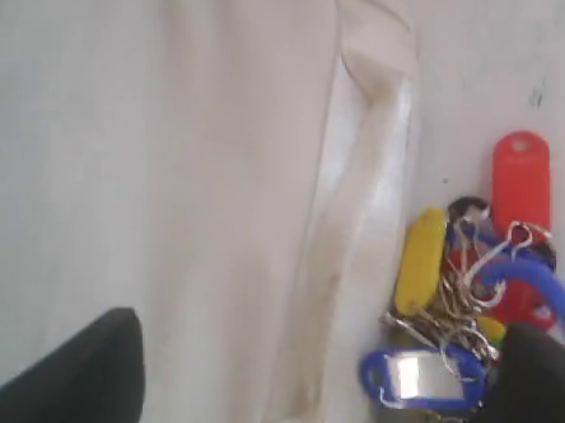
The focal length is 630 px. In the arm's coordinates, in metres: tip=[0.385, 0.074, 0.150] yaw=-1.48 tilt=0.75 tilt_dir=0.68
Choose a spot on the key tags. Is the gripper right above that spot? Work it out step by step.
Key tags: pixel (466, 299)
Spot straight below the gripper: (457, 360)
Error right in the image ≈ 0.002 m
Error up in the image ≈ 0.021 m
Image right, in the arm's axes = (cos(yaw), sin(yaw)) = (cos(-1.48), sin(-1.48)) = (0.091, -0.996)
Image up, in the arm's axes = (-sin(yaw), cos(yaw)) = (0.996, 0.091)
Move = error right * image right + error up * image up = 0.002 * (0.091, -0.996) + 0.021 * (0.996, 0.091) = (0.021, 0.000) m
Target = tip + move = (0.385, 0.074) + (0.021, 0.000) = (0.406, 0.074) m
Length of the move = sqrt(0.021^2 + 0.000^2) = 0.021 m
Lined up (within 0.02 m)? 0.021 >= 0.02, so no
